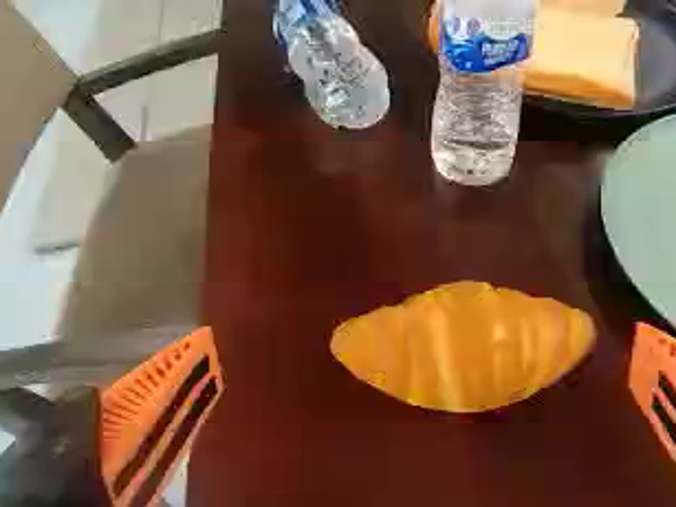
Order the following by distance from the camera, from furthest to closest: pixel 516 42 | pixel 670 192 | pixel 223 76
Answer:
pixel 223 76 > pixel 670 192 > pixel 516 42

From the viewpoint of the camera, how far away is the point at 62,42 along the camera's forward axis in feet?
6.64

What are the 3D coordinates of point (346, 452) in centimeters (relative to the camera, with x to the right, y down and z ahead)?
(0.6, 10.1, 27.5)

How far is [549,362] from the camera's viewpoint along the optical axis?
260 mm

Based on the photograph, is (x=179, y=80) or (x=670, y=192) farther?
(x=179, y=80)

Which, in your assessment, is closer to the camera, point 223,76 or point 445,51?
point 445,51

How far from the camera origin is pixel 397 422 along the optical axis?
0.28m

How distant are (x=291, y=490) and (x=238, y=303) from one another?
4.65 inches

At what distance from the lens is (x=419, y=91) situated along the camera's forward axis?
1.506 ft

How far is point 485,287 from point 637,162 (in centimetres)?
18.3

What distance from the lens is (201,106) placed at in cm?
168.4

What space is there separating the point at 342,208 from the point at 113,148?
0.64 metres

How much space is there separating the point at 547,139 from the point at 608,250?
117mm

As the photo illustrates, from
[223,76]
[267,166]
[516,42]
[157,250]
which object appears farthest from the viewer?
[157,250]

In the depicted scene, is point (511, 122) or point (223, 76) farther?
point (223, 76)

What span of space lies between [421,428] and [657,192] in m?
0.23

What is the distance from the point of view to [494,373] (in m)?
0.26

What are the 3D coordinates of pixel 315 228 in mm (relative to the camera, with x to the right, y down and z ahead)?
(-14, -19, 372)

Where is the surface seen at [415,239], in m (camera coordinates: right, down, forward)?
(0.053, -0.011, 0.356)

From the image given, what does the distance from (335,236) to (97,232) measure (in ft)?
1.62

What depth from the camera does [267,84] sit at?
48.3 cm

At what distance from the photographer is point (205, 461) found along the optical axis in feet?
0.93

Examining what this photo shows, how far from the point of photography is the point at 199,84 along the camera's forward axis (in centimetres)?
176.2
